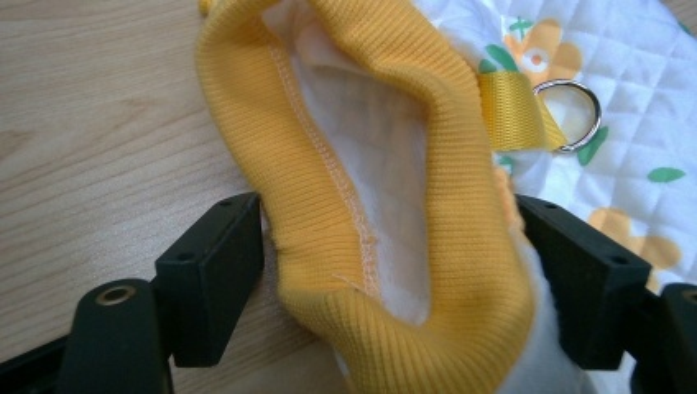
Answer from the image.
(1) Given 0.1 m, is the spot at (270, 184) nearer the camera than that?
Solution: yes
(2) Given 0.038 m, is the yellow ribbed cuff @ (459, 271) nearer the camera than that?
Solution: no
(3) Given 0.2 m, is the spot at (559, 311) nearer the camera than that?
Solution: yes
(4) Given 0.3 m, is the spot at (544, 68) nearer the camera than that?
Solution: yes
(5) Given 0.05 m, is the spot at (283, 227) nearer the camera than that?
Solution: no
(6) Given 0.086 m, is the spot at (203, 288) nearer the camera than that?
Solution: yes
